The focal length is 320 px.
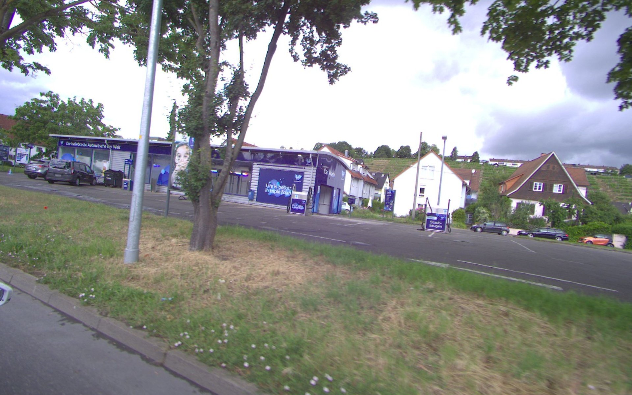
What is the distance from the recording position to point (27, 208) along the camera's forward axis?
8627 millimetres

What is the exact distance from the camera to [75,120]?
142ft

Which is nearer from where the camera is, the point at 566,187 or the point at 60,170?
the point at 60,170

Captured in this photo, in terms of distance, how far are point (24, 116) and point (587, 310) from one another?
5414 cm

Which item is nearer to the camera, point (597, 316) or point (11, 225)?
point (597, 316)

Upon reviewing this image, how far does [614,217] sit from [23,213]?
63.8 m

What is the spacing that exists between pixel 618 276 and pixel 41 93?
179 ft

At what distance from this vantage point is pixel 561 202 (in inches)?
1475

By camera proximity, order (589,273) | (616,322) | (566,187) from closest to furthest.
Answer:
1. (616,322)
2. (589,273)
3. (566,187)

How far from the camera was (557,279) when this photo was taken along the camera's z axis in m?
7.04

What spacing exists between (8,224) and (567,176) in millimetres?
52340

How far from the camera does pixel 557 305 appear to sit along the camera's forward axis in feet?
13.7

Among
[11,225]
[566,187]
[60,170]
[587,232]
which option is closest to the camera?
[11,225]

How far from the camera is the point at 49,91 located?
40166 mm

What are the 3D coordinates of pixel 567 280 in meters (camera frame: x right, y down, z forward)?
(5.48, 1.56, 7.12)

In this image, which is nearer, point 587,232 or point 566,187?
point 587,232

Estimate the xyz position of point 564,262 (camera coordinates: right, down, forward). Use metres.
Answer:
(7.82, 1.72, 10.28)

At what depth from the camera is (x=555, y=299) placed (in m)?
4.37

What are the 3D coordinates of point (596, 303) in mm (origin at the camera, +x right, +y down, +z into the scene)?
(4039, 1347, 4697)

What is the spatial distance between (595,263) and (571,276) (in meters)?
5.15

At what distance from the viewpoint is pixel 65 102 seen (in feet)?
146

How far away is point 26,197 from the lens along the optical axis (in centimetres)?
1007

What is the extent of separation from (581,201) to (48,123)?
66.4m
